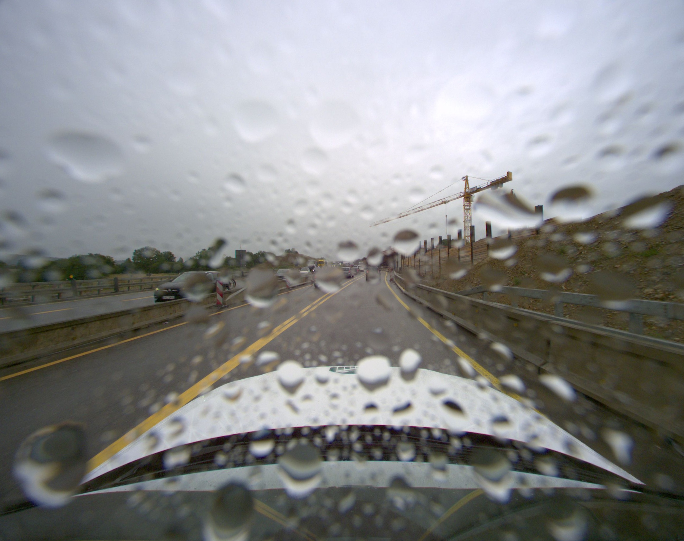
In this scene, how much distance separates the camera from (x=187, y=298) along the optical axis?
32.0 ft

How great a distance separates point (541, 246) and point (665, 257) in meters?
5.96

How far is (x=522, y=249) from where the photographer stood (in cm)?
1427

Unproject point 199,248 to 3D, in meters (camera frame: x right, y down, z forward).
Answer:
(-6.21, -0.85, 10.81)

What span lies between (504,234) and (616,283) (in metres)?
17.8

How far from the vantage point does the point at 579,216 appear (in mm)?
16435

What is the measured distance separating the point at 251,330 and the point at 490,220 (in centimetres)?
2478

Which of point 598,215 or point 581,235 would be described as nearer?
point 581,235

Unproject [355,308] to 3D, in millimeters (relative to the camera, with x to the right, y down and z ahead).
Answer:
(330, 1530, 10086)

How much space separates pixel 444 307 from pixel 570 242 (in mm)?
7911

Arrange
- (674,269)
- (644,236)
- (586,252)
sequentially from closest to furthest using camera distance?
1. (674,269)
2. (644,236)
3. (586,252)

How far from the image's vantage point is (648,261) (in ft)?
24.0

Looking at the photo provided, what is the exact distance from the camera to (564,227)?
1397 cm

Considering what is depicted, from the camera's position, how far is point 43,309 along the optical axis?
11.4 meters

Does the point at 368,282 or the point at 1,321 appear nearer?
the point at 1,321

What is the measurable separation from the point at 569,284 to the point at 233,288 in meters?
12.8

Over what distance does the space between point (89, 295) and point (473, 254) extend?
34.4 metres

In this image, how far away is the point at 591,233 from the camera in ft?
36.2

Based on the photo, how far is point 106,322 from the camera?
6111 millimetres

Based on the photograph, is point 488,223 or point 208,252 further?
point 488,223

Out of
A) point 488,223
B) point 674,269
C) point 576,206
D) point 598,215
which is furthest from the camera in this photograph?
point 488,223

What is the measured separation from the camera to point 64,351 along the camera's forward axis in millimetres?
5034

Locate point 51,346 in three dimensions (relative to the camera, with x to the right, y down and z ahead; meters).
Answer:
(-5.64, 1.47, 4.89)
